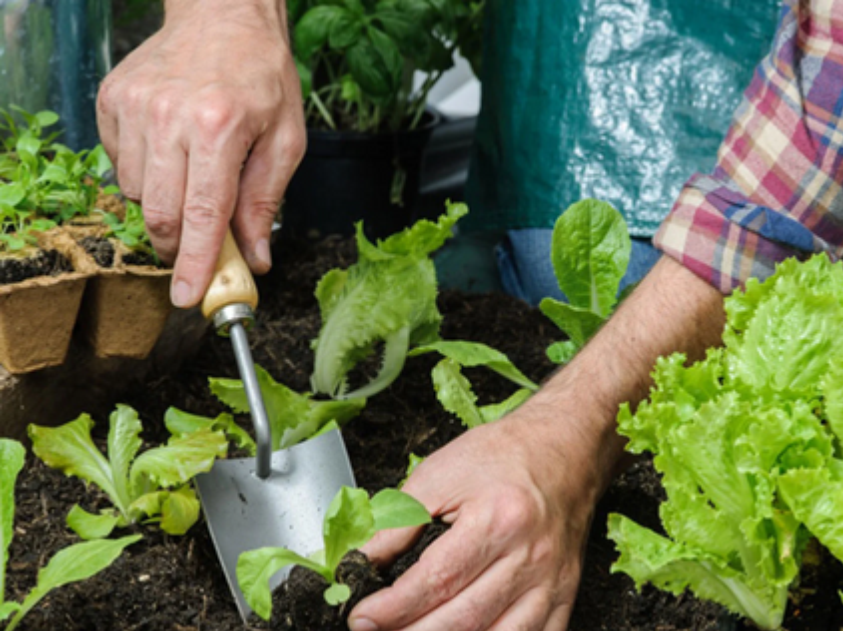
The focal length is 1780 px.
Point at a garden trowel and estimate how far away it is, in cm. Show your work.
Pixel: (264, 476)
Edge pixels: (228, 232), (284, 580)
Size in the image = sqrt((284 - 228)^2 + (580 - 232)^2) = 352 px
Physical size: about 19.3 cm
Distance from the camera = focal length * physical size / size in the image = 1780 * 19.3 / 352 = 97.6 cm
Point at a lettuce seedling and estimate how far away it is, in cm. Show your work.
Pixel: (750, 444)
Edge pixels: (702, 596), (818, 256)
Size in the image = sqrt((818 - 702)^2 + (596 - 256)^2) = 359 px
Physical size: about 17.1 cm
Distance from the camera = focal length * physical size / size in the image = 1780 * 17.1 / 359 = 84.8 cm
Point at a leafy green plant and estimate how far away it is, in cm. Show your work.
Pixel: (380, 306)
Edge pixels: (324, 392), (448, 204)
Size in the image = sqrt((448 - 324)^2 + (392 - 204)^2) = 225 px
Physical size: about 14.2 cm
Distance from the camera = focal length * physical size / size in the image = 1780 * 14.2 / 225 = 112.3 cm
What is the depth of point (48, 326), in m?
0.980
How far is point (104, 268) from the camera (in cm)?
99.4
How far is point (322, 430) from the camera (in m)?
1.047
